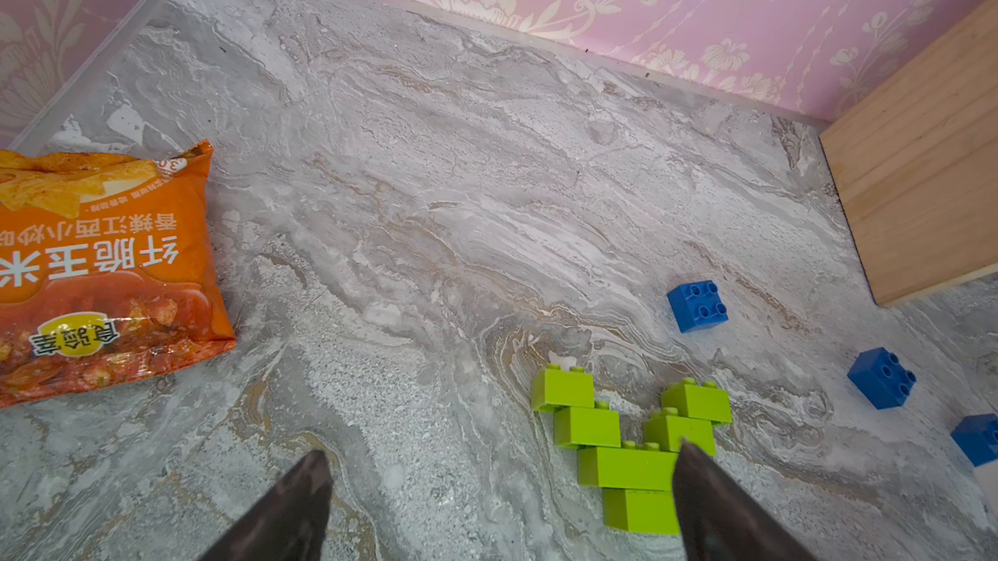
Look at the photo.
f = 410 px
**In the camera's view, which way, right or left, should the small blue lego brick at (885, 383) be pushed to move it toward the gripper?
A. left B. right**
A

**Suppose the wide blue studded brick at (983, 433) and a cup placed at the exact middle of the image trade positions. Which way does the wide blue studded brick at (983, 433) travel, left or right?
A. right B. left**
B

